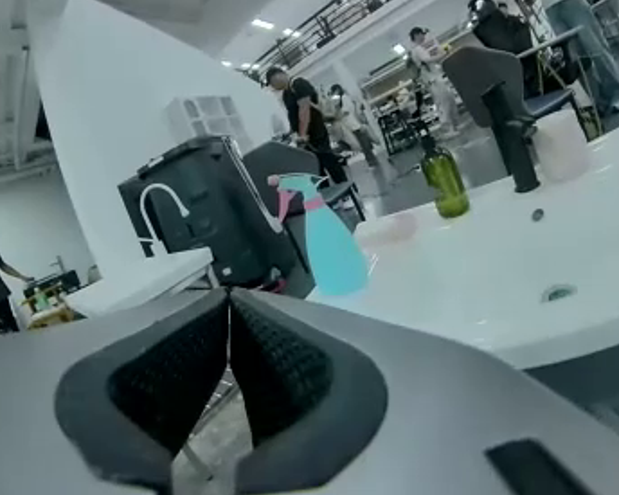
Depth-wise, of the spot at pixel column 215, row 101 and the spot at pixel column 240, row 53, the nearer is the spot at pixel column 215, row 101.
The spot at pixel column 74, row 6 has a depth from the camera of 1.3 m.
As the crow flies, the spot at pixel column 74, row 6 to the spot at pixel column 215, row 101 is 2.0 m.
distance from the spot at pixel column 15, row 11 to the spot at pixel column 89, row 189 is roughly 1.6 m
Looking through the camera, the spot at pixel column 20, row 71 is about 1.1 m away.
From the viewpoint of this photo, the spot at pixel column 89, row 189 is 1.2 m away.
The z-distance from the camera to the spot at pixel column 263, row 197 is 1.5 m.
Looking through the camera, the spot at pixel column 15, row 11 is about 0.7 m away.
